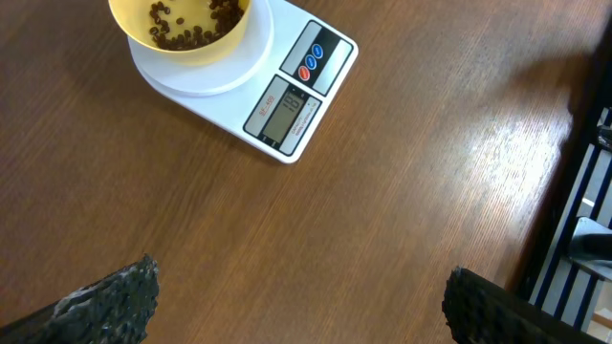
The off-center distance of the bowl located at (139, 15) from the gripper centerline is 15.2 cm to the left.
As far as I can tell, the scale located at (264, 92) is 31.1 cm from the camera.
The gripper's remaining advance to be level with the bowl is 24.3 cm.
To reach the scale, the hand has to go left.
